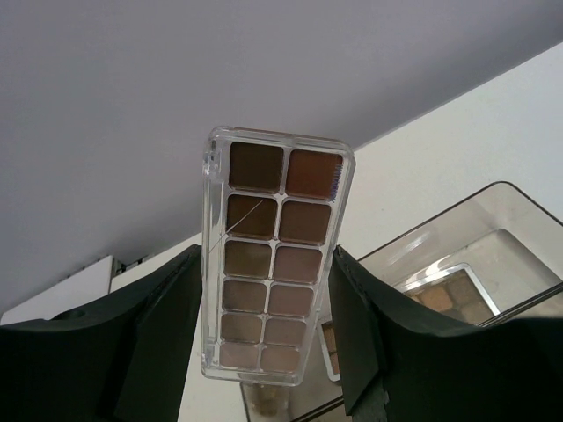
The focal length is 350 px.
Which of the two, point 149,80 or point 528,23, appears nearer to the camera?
point 149,80

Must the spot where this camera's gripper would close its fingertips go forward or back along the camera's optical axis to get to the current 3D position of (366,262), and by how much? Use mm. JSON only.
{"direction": "forward", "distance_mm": 106}

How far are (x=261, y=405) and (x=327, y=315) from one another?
89 mm

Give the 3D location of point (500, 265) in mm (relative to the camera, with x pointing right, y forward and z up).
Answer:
(167, 261, -37)

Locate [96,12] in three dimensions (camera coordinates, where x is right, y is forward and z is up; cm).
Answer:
(-16.0, 29.3, 17.5)

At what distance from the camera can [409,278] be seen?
283 mm

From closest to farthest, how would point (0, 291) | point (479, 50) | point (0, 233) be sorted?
point (479, 50)
point (0, 233)
point (0, 291)

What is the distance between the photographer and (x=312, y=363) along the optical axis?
0.925ft

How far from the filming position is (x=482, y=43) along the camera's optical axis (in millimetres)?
386

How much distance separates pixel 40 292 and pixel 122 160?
0.956 ft

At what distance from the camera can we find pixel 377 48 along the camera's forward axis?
1.204 feet

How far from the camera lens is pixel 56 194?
16.24 inches

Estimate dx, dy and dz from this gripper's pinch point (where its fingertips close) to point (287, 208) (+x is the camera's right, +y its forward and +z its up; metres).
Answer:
(0.008, -0.025, 0.019)

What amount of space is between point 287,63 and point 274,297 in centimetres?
29.2

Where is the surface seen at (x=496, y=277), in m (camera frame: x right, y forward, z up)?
(0.162, 0.257, -0.046)

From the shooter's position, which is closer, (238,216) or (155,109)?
(238,216)

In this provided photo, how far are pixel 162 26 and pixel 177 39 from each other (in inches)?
0.63

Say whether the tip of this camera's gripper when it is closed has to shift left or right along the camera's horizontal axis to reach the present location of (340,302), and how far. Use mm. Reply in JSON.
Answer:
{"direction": "right", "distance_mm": 26}

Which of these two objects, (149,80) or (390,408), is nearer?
(390,408)

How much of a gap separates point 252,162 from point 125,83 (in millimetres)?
287

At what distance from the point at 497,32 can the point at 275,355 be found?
427 mm

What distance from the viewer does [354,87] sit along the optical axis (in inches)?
15.45

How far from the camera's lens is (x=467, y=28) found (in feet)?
1.216

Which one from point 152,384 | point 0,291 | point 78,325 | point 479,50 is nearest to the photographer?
point 78,325

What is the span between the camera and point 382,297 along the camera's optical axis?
0.090 meters

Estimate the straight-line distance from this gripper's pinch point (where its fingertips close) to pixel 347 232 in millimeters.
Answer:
206

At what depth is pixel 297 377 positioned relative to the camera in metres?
0.157
